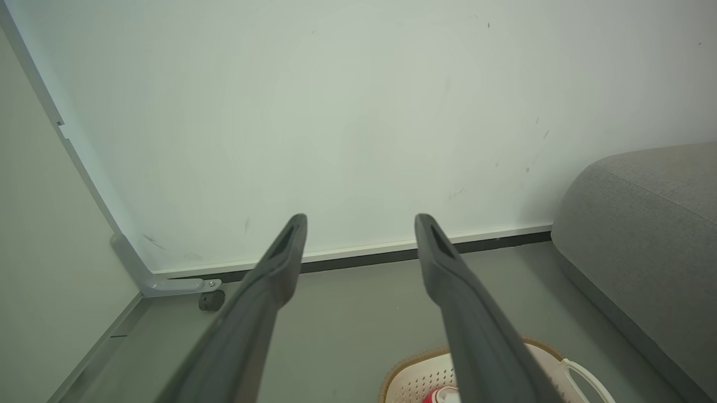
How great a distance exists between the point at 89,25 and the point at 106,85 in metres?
0.111

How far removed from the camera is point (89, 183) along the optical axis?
0.571 metres

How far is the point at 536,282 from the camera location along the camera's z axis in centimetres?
71.1

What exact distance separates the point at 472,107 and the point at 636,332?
1.839ft

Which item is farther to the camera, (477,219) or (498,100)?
(477,219)

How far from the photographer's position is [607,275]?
52.5 cm

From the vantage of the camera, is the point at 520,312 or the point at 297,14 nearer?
the point at 297,14

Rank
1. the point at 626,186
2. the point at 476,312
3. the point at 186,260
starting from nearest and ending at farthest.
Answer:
the point at 476,312
the point at 626,186
the point at 186,260

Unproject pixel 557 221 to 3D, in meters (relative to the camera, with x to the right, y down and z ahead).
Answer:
(0.478, 0.018, 0.649)

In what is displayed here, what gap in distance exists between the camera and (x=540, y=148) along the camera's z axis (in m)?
0.686

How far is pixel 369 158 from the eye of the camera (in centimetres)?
66.0

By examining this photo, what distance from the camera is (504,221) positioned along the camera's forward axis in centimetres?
78.6

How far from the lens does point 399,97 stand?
0.599 meters

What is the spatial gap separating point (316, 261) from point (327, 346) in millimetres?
249

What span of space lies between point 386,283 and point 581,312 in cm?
47.2

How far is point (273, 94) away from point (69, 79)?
42.0 centimetres

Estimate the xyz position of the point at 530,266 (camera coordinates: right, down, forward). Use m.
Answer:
(0.482, 0.149, 0.761)

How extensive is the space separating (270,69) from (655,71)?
2.970 feet

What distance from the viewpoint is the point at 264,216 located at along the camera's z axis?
0.709m

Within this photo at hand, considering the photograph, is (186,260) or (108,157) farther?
(186,260)

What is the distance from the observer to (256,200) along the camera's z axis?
0.684 m

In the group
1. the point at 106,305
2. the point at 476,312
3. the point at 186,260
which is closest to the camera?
the point at 476,312

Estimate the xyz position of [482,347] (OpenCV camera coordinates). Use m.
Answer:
(0.031, 0.034, 0.067)
